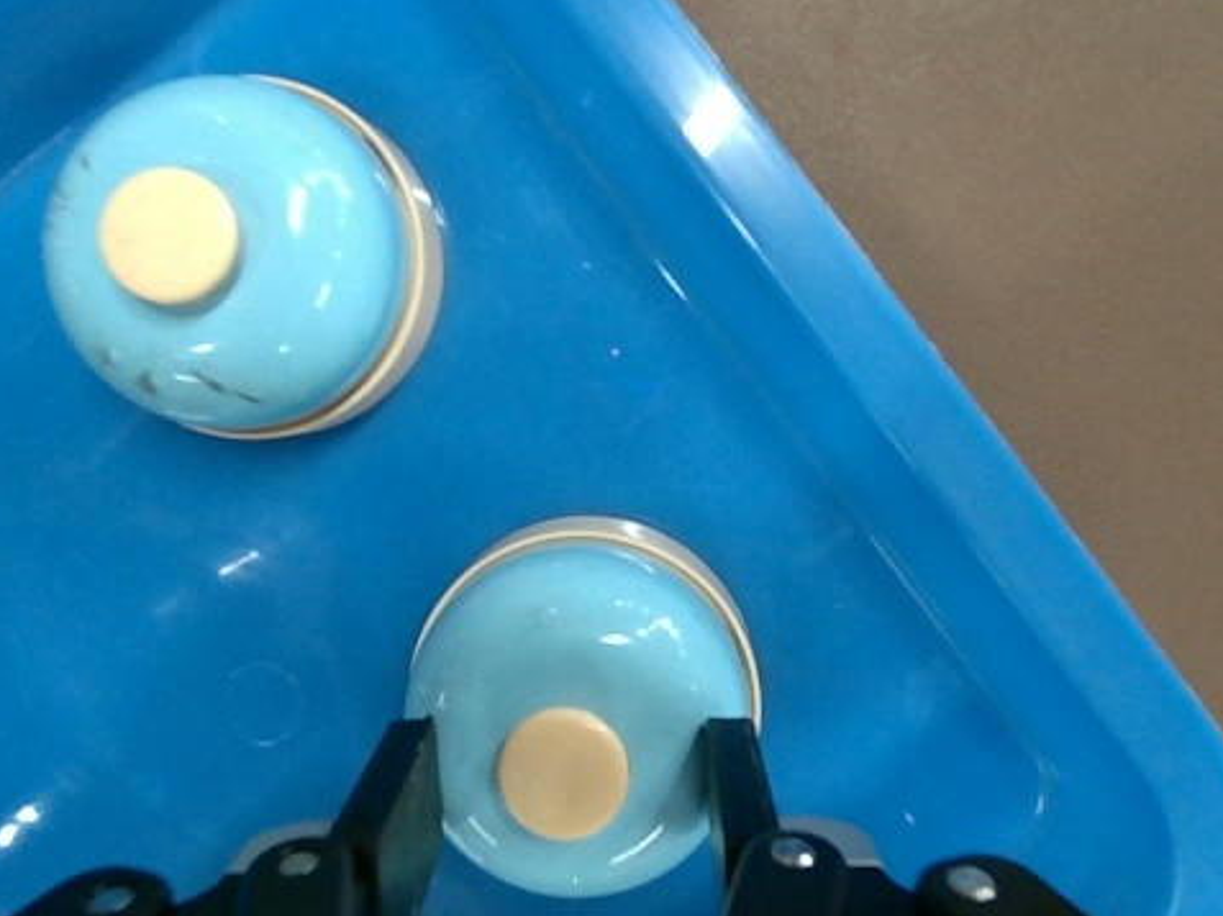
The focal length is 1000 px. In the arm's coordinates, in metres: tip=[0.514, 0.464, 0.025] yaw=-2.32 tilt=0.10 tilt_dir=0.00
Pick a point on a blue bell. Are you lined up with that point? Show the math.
Blue bell: at (580, 673)
Where the gripper would land: (568, 768)
Offset right in the picture ≈ 0.004 m
Offset up in the picture ≈ 0.020 m
Picture right, in the arm's axes = (cos(yaw), sin(yaw)) = (cos(-2.32), sin(-2.32)) = (-0.681, -0.732)
Picture up, in the arm's axes = (-sin(yaw), cos(yaw)) = (0.732, -0.681)
Move = offset right × picture right + offset up × picture up = 0.004 × (-0.681, -0.732) + 0.020 × (0.732, -0.681) = (0.012, -0.017) m
Goal = tip + move = (0.514, 0.464) + (0.012, -0.017) = (0.526, 0.447) m
Distance to move = √(0.012² + (-0.017)²) = 0.021 m
Lined up (within 0.02 m)? 0.021 ≥ 0.02, so no
